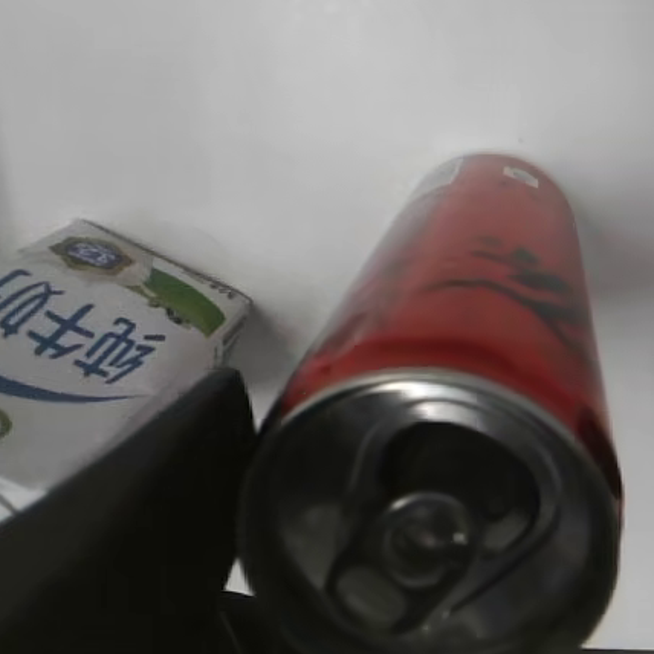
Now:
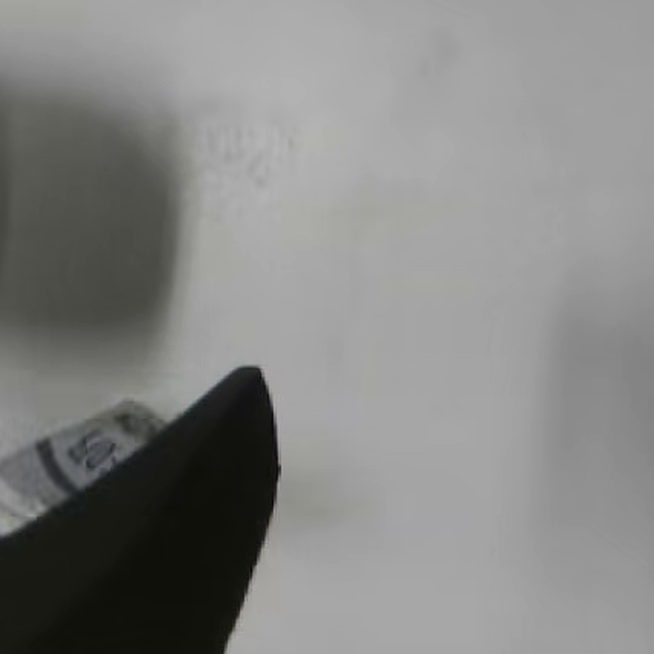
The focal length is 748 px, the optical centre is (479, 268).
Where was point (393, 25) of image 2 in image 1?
out of view
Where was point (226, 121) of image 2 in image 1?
out of view
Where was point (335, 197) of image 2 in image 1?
out of view
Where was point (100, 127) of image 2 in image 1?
out of view
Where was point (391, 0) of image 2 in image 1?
out of view
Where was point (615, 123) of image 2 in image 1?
out of view
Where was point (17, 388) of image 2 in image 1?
out of view
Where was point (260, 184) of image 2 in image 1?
out of view
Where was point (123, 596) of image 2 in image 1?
on the gripper
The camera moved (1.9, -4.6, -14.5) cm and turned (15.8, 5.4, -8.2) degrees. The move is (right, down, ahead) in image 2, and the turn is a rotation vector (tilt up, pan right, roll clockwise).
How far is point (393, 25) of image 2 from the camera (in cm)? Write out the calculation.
Match in image 1: out of view, so can't triangulate
Estimated depth ≈ 37.0 cm
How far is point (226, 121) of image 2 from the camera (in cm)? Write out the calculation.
Match in image 1: out of view, so can't triangulate
Estimated depth ≈ 37.2 cm
